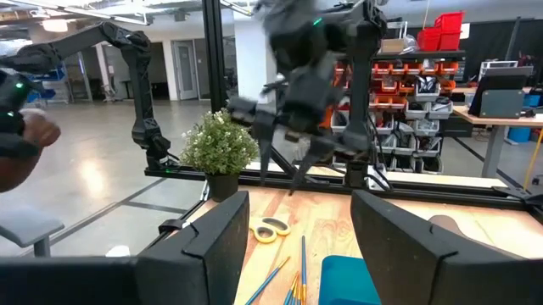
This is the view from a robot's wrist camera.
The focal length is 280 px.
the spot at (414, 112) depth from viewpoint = 2.00 m
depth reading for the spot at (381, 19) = 0.56 m
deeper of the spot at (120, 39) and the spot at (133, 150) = The spot at (133, 150)
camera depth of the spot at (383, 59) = 1.99 m
